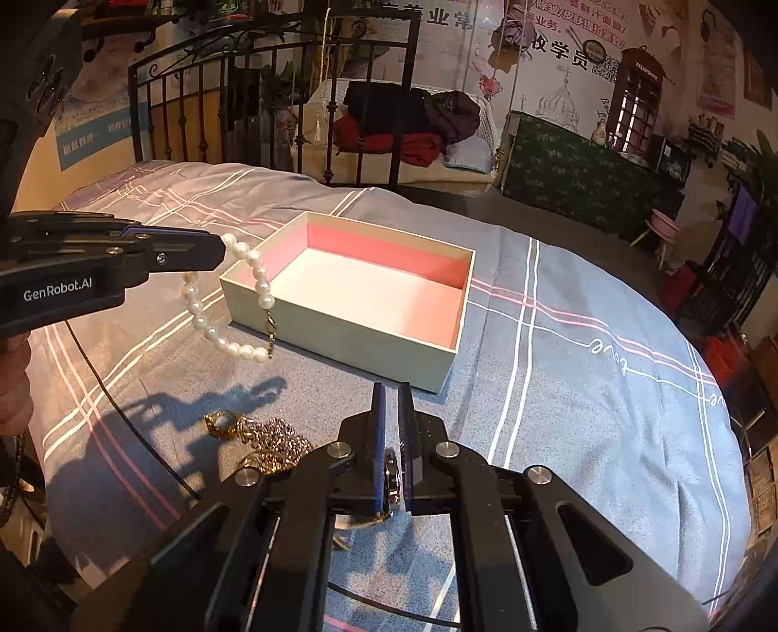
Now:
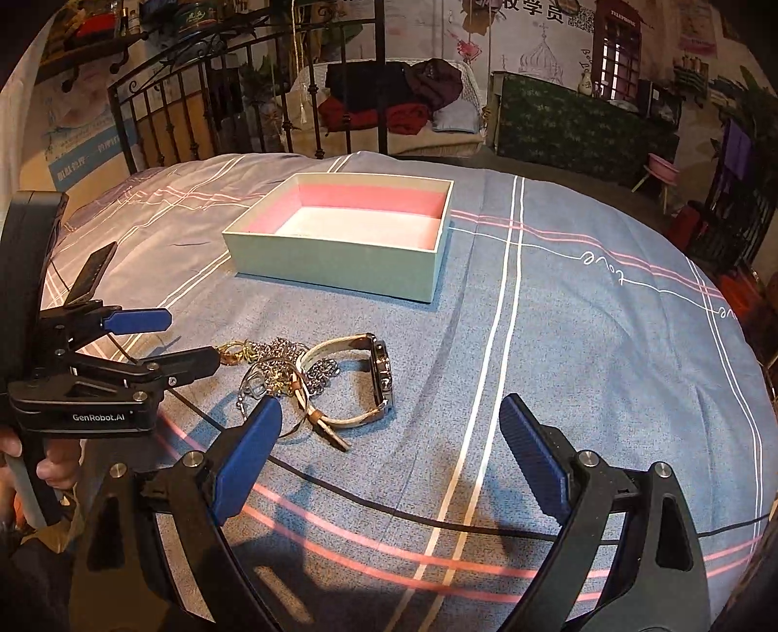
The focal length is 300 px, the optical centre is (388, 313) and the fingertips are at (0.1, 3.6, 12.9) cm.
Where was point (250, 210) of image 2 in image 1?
[251, 255]
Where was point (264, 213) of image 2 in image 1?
[267, 257]
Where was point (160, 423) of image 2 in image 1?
[145, 489]
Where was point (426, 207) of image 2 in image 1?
[443, 275]
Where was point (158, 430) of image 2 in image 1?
[143, 497]
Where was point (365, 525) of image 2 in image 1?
[362, 619]
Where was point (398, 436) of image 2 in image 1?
[397, 538]
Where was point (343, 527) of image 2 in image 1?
[341, 620]
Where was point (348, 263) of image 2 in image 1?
[356, 342]
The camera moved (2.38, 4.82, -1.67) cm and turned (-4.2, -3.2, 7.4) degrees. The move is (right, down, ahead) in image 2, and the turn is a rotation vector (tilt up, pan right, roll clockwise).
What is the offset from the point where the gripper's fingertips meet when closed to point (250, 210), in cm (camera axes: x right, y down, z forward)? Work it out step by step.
Same point in image 1: (251, 255)
Lens distortion: too large to triangulate
Estimated depth ≈ 27.8 cm
Right of the camera ≈ -14.5 cm
Down from the camera ≈ -10.9 cm
Offset = (right, down, depth) − fingertips = (-14.5, -10.9, 27.8) − (0.1, 3.6, 12.9) = (-14.6, -14.5, 14.9) cm
Would the fingertips close on that exact spot? no
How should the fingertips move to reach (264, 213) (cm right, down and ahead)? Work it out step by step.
Same point in image 1: (267, 257)
Lens distortion: too large to triangulate
Estimated depth ≈ 30.4 cm
Right of the camera ≈ -13.9 cm
Down from the camera ≈ -11.3 cm
Offset = (right, down, depth) − fingertips = (-13.9, -11.3, 30.4) − (0.1, 3.6, 12.9) = (-14.0, -14.9, 17.5) cm
Would the fingertips close on that exact spot? no
